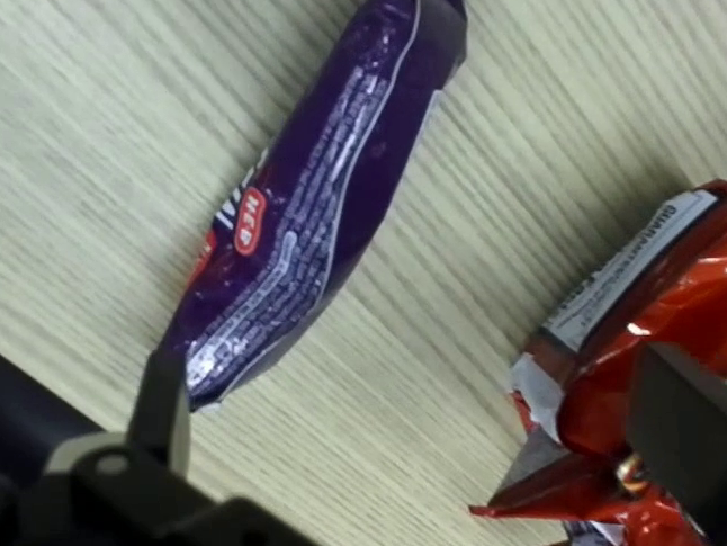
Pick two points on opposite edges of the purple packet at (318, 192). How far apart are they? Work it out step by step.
Real size ≈ 3.4 cm
Edge pixels: (263, 155), (376, 231)
Size in pixels = sqrt((376 - 263)^2 + (231 - 155)^2) = 136 px
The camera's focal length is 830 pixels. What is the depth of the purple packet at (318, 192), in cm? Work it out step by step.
Depth = focal length * real size / size in pixels = 830 * 3.4 / 136 = 20.8 cm
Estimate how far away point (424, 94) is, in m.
0.19
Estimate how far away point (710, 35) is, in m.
0.21
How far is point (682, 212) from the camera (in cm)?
21.4
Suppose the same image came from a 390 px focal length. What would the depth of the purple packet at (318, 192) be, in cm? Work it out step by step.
Depth = focal length * real size / size in pixels = 390 * 3.4 / 136 = 9.8 cm
